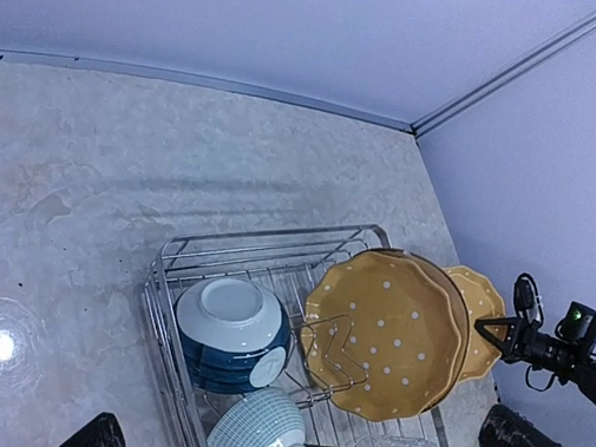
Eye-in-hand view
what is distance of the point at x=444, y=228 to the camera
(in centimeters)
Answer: 86.9cm
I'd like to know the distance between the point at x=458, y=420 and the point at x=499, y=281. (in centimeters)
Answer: 34.2cm
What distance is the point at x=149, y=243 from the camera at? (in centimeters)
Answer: 43.7cm
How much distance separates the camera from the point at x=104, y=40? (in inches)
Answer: 18.5in
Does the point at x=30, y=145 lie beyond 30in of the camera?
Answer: nope
